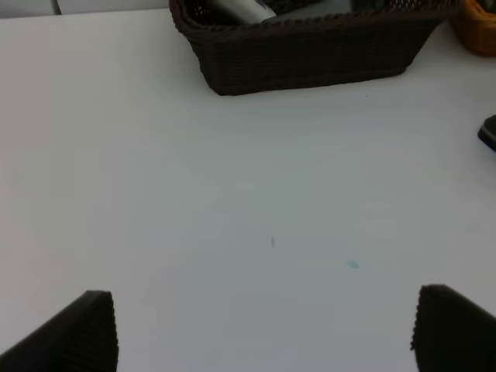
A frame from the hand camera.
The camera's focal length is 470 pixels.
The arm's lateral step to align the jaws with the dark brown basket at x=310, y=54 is 2.4 inches right.
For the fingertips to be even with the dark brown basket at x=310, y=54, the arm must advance 16.4 inches.
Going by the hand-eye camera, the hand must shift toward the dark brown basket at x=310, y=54 up.
